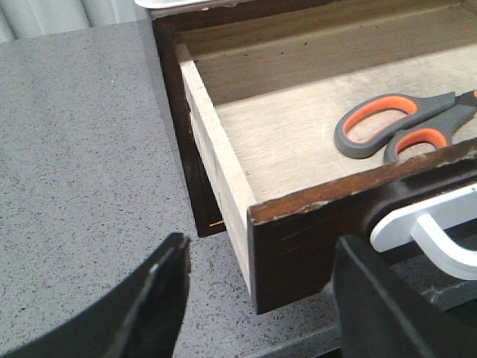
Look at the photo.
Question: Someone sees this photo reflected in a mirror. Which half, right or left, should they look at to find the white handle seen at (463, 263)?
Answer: left

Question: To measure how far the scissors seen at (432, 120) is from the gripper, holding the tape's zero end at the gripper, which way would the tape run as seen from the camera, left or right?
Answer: right

